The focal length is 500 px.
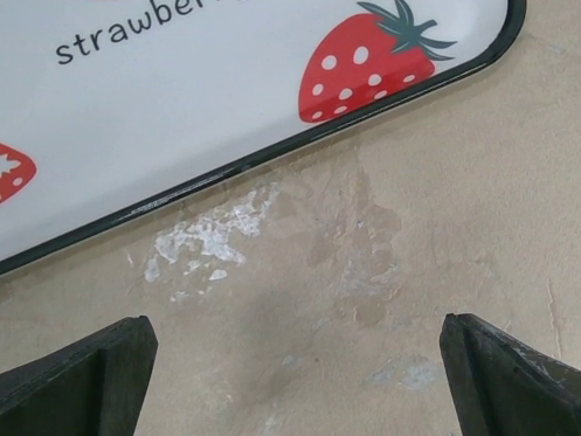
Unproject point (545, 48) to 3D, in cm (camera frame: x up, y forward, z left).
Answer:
(8.7, 25.3, -13.1)

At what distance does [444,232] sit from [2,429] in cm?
19.9

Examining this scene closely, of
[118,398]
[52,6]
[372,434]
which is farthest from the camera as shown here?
[52,6]

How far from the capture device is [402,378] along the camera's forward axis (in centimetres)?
22.5

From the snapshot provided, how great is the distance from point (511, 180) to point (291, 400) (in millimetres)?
149

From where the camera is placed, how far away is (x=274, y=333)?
23.6 centimetres

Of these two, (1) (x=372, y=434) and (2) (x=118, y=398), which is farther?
(1) (x=372, y=434)

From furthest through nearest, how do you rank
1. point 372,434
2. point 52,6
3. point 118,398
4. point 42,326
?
point 52,6 → point 42,326 → point 372,434 → point 118,398

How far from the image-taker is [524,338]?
0.223 meters

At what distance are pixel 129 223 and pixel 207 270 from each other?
1.84 inches

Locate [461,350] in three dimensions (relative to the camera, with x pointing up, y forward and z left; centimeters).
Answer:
(-3.7, 13.5, -4.8)

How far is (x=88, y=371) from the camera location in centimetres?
11.1

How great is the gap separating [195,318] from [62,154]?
0.108 metres

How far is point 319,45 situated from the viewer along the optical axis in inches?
10.34

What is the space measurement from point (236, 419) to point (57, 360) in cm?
14.0

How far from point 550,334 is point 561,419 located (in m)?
0.166

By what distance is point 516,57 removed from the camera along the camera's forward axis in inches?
9.99

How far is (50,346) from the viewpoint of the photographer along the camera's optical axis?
245 mm

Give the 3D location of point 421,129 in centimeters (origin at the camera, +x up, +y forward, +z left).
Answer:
(4.4, 25.1, -6.6)

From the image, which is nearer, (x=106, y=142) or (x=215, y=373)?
(x=215, y=373)

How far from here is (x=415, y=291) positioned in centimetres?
23.3

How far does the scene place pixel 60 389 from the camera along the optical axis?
0.099 meters
